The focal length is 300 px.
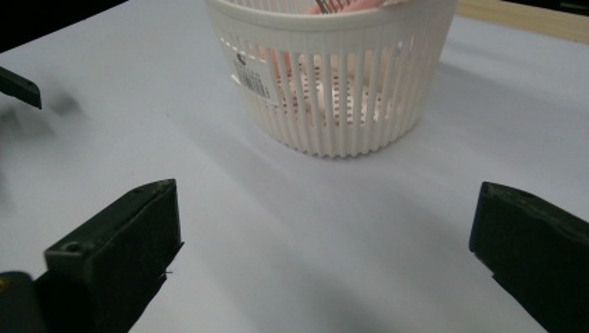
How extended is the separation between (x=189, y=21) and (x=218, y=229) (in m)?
0.303

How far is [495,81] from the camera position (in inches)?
9.24

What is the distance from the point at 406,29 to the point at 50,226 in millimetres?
254

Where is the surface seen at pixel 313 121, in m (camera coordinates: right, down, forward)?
(0.012, -0.027, 0.183)

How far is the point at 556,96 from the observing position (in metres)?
0.216

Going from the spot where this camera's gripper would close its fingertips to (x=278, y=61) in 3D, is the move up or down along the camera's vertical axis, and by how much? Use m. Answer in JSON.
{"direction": "up", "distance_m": 0.060}

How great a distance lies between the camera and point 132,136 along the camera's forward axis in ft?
0.835

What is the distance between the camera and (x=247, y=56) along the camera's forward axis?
167 millimetres

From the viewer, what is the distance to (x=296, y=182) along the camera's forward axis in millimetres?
200

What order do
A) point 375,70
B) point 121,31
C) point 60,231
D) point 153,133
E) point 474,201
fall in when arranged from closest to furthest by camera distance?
point 375,70 < point 474,201 < point 60,231 < point 153,133 < point 121,31

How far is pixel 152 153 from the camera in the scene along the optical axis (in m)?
0.238

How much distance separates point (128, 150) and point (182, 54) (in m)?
0.137

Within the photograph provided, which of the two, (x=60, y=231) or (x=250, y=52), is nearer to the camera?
(x=250, y=52)

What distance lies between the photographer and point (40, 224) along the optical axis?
210mm

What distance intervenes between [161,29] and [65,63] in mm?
119

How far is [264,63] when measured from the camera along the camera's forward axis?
161mm

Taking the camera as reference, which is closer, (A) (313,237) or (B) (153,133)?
(A) (313,237)

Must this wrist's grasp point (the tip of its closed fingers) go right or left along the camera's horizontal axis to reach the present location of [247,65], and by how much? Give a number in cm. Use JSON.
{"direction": "left", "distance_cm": 3.5}

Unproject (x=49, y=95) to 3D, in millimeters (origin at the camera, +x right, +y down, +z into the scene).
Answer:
(-262, -76, 320)

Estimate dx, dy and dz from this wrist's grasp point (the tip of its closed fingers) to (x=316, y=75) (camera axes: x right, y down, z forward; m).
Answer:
(0.003, -0.054, 0.044)

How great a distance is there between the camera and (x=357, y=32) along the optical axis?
13.2cm

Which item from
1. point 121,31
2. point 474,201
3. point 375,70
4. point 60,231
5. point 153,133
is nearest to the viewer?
point 375,70

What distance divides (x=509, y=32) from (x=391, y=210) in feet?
0.743

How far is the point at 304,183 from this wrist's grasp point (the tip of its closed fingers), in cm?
8.6

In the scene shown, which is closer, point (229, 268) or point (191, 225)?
point (229, 268)

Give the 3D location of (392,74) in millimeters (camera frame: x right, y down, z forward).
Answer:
(52, -48, 158)

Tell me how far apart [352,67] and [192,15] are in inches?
12.52
